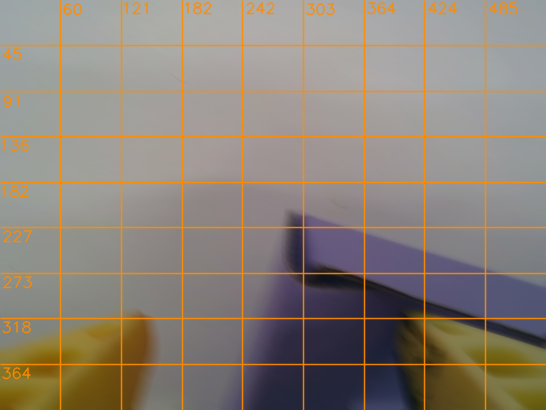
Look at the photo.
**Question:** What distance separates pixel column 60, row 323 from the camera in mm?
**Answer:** 151

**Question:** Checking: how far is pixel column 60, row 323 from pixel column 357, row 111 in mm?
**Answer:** 216

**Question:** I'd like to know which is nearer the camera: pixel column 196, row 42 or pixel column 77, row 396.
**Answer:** pixel column 77, row 396

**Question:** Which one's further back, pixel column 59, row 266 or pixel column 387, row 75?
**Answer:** pixel column 387, row 75

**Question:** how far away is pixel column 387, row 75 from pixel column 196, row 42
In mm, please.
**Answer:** 147

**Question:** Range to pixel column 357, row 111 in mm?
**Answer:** 238

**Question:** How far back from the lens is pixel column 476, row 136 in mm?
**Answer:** 249

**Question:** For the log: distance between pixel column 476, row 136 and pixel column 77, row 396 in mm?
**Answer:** 281

